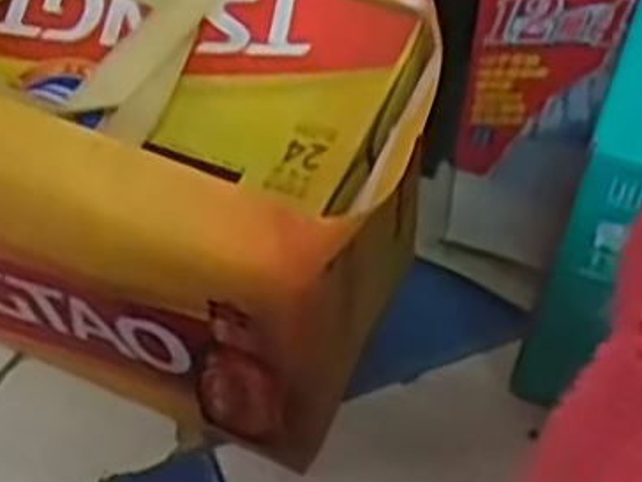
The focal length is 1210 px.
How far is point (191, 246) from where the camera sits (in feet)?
2.01

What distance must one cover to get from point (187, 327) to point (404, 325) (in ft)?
0.67

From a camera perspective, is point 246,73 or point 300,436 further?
point 300,436

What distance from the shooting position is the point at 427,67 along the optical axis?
65.4cm

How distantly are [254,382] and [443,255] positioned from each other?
21.6 centimetres

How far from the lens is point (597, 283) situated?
67.5 centimetres

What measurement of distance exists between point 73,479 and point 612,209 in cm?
39.1

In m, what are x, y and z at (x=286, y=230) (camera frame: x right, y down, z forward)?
(-0.017, -0.005, 0.588)

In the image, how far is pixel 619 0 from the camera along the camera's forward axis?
72.3 cm

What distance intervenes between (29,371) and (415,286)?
0.27m

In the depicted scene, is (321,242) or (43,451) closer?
(321,242)

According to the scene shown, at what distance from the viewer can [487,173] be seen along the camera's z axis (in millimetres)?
860

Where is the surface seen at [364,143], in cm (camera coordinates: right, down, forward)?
(2.3, -5.2, 64.6)

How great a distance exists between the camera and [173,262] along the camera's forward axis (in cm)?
62.7

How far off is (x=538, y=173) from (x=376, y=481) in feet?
0.79

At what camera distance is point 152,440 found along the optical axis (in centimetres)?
81.4

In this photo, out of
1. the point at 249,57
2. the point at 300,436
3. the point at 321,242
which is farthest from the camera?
the point at 300,436

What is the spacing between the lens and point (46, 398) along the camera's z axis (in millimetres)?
823

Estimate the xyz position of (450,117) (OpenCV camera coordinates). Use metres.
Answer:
(0.091, -0.087, 0.852)

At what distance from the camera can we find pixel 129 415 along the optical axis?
822 millimetres

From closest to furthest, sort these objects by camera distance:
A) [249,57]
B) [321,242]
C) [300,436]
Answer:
1. [321,242]
2. [249,57]
3. [300,436]

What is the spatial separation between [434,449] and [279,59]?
0.956 feet

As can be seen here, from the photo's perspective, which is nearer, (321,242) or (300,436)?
(321,242)
